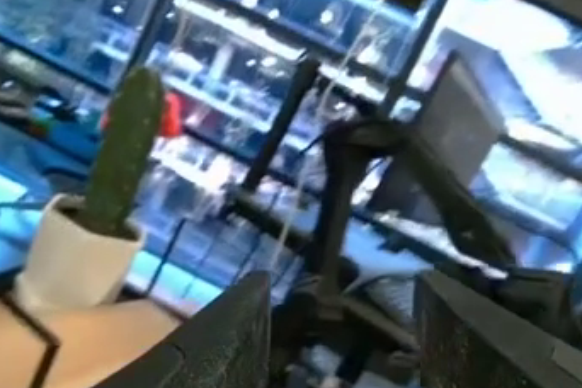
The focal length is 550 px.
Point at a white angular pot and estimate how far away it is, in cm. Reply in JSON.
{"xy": [75, 261], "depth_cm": 67.6}
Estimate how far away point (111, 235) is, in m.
0.714
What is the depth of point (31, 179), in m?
3.309
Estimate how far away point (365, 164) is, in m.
0.802
